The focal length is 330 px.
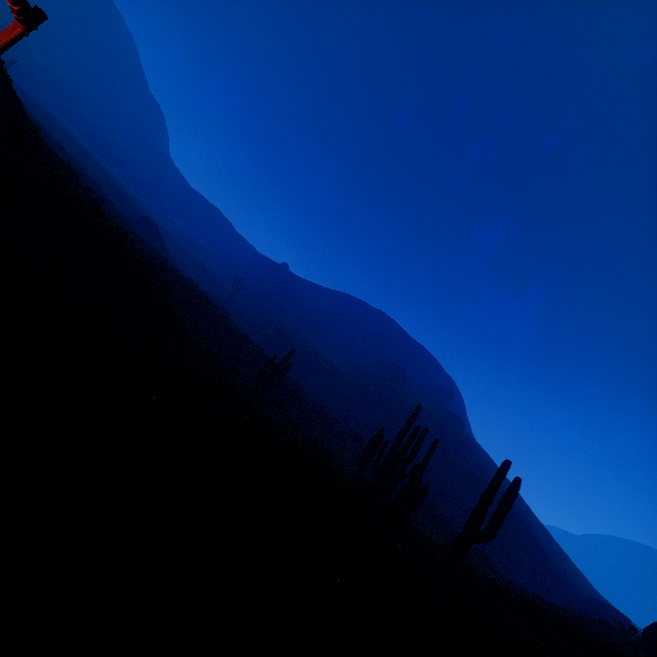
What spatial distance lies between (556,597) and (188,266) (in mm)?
74464

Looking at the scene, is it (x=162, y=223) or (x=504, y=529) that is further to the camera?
(x=162, y=223)

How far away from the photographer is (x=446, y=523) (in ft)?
88.8

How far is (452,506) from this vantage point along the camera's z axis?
4059 centimetres

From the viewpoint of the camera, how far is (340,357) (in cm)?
7194

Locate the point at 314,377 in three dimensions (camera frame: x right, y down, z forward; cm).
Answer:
(-227, 800, 5388)

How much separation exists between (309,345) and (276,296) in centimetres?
2091

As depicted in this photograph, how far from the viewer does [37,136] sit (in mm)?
13891

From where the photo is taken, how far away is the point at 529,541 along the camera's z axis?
4169cm

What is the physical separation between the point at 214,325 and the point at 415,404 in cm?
4368

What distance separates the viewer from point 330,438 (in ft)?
98.3

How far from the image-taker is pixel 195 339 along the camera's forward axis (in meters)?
21.8

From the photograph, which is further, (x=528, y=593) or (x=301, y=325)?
(x=301, y=325)

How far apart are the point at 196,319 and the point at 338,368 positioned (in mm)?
40888

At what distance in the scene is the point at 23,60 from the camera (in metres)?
70.2

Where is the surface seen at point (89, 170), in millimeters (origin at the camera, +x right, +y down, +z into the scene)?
(-36760, -24269, 50594)

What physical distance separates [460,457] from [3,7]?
133 m

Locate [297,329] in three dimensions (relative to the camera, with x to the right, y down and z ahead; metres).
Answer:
(-6.70, 0.11, 70.25)

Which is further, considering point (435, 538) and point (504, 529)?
point (504, 529)

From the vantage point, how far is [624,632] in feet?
55.1

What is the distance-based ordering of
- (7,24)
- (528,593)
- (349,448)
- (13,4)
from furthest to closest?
1. (7,24)
2. (349,448)
3. (528,593)
4. (13,4)

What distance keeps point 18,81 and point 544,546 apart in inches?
4997

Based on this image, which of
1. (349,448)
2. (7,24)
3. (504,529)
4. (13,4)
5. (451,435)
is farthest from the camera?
(7,24)
